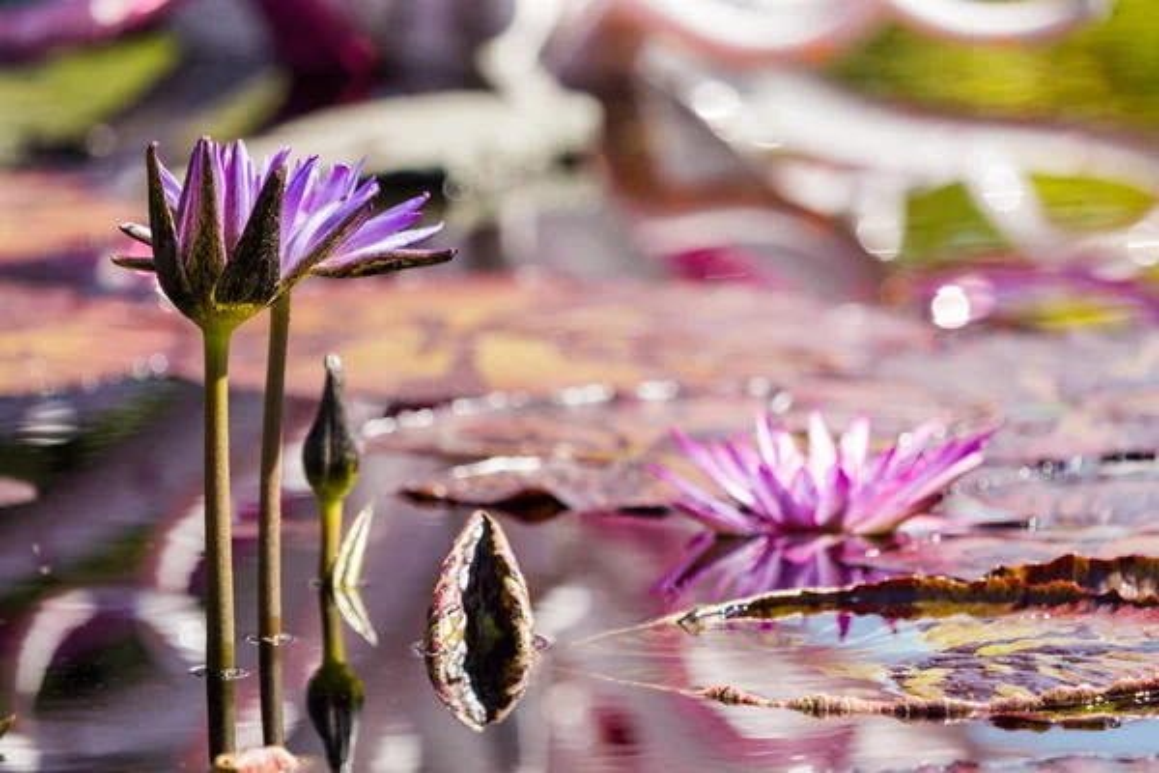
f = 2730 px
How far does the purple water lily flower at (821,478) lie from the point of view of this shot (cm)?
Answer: 105.3 cm
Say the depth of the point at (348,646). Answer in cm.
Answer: 93.8 cm
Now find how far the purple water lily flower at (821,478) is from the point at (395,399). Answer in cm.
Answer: 35.3 cm
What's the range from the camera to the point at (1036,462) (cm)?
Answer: 117.3 cm
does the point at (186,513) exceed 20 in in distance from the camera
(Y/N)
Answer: Y
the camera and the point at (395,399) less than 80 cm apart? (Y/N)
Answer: N
